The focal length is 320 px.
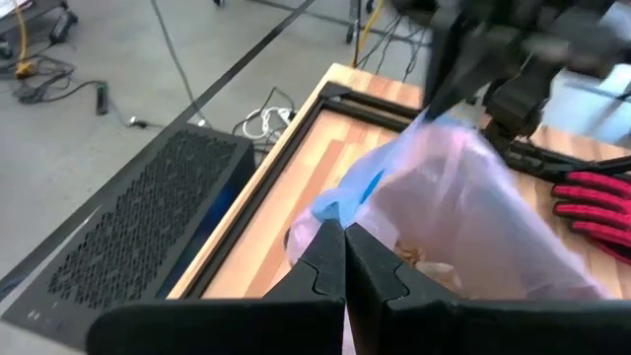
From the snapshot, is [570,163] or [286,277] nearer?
[286,277]

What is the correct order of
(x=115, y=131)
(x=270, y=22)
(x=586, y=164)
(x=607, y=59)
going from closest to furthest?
(x=607, y=59) → (x=586, y=164) → (x=115, y=131) → (x=270, y=22)

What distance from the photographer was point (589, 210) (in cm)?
52.5

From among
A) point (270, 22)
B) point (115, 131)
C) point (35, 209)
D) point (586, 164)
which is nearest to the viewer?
point (586, 164)

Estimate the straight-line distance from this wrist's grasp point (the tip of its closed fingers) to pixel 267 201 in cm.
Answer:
45.3

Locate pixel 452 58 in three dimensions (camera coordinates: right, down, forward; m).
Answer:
(0.110, -0.100, 0.260)

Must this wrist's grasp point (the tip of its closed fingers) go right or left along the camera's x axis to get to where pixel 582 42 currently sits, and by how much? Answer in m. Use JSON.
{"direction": "right", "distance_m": 0.152}

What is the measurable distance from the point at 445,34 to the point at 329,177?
0.372 m

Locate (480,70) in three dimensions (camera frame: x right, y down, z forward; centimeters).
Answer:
(12.9, -8.7, 25.2)

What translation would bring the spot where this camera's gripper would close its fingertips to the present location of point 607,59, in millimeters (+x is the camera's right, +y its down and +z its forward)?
(162, -91, 78)

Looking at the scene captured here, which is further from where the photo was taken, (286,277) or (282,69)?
(282,69)

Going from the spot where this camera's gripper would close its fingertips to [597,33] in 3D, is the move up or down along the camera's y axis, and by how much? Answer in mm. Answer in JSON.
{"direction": "up", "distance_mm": 107}

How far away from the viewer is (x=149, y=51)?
7.183 feet

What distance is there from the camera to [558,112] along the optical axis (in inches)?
80.97

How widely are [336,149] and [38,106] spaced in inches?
78.25

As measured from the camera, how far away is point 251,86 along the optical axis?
6.660ft

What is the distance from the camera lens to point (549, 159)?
2.139 feet

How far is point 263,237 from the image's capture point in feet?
1.678

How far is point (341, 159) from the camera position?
62.6 centimetres

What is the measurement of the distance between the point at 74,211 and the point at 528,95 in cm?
167.5

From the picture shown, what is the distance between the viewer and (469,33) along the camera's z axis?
250 mm

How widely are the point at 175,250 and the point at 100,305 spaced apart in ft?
0.537

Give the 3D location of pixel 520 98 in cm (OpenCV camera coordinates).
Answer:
(33.4, -13.6, 52.4)

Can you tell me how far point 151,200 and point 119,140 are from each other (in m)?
1.128

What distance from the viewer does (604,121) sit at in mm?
2025

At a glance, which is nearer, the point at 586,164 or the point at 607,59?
the point at 607,59

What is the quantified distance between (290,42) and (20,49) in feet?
5.734
